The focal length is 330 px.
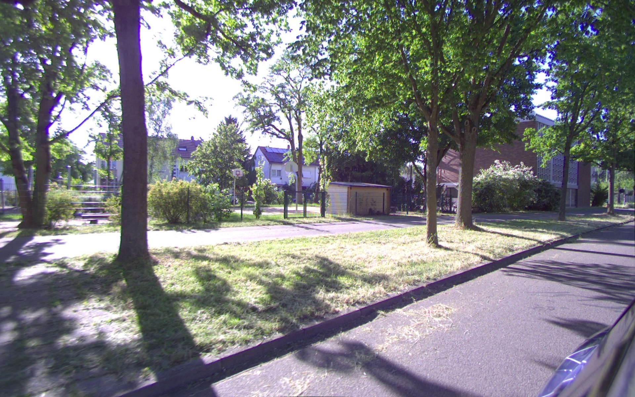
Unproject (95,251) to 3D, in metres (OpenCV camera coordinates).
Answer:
(-4.90, 1.22, 7.38)

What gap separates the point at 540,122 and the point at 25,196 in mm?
44346

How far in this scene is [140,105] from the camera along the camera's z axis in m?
6.23

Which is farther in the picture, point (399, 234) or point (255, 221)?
point (255, 221)

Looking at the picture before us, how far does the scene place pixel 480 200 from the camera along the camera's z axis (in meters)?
29.6

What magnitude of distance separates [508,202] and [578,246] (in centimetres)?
2008

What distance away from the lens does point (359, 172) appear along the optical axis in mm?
35036

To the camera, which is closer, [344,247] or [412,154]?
[344,247]

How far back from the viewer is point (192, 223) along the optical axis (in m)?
13.8

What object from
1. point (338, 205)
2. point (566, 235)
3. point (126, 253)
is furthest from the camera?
point (338, 205)

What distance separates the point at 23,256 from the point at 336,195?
54.9 feet

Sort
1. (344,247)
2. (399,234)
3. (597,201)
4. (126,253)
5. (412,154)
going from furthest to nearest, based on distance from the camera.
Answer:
(597,201) → (412,154) → (399,234) → (344,247) → (126,253)

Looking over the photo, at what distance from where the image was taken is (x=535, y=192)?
103 feet

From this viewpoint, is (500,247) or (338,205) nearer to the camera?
(500,247)

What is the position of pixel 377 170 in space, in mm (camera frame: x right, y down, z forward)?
(7135, -2526, 36250)

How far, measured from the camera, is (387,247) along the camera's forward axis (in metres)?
8.62

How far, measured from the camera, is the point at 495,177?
29.1 meters

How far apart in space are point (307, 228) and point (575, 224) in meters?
14.2

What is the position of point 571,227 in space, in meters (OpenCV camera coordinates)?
(11.87, 1.46, 15.13)

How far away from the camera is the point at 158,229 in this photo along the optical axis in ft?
38.7

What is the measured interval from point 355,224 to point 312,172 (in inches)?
1849

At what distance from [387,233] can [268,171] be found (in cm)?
4701

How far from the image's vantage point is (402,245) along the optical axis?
8883 mm
